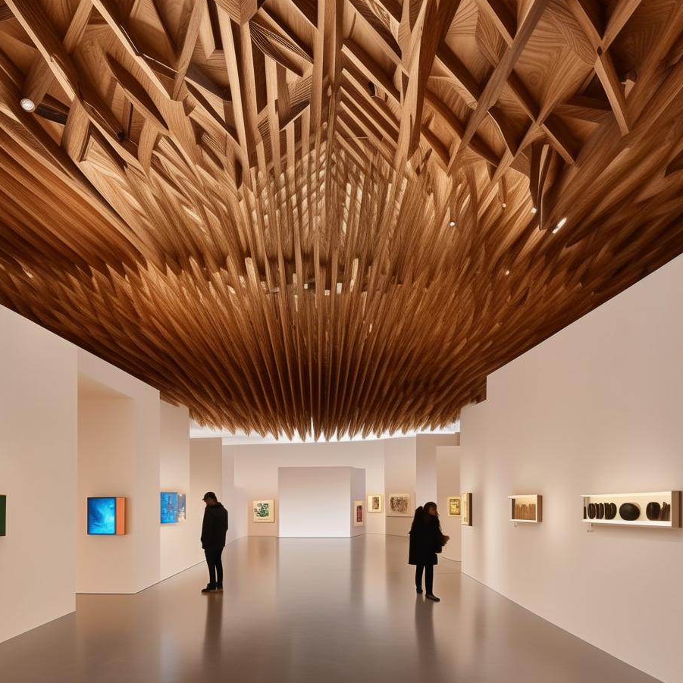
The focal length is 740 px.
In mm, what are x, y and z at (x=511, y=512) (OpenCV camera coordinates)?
(2073, 2092, 9047)

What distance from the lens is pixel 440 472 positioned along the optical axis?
15.6 m

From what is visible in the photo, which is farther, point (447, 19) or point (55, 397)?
point (55, 397)

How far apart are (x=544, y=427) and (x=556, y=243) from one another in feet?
6.97

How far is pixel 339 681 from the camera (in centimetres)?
522

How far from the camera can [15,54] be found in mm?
4900

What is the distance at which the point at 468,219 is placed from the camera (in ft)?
25.2

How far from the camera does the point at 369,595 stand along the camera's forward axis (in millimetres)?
9478

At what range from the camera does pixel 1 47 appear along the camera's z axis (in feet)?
15.7

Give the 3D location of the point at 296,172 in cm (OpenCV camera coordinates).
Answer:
(-41, -154, 667)

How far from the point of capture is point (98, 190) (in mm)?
6480

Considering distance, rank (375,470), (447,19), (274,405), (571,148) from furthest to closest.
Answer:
(375,470) → (274,405) → (571,148) → (447,19)

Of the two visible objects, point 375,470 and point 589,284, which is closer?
point 589,284

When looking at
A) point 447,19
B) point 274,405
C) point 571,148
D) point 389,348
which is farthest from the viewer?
point 274,405

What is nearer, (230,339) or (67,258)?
(67,258)

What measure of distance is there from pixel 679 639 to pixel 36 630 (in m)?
5.51

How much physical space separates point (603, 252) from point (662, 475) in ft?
13.7

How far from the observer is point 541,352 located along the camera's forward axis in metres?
8.16

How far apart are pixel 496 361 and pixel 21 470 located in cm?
993

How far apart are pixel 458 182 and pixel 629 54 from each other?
2221 mm

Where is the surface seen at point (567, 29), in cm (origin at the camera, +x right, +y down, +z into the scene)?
(131, -181, 429)

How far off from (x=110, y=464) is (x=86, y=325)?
124 inches

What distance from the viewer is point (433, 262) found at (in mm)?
9060
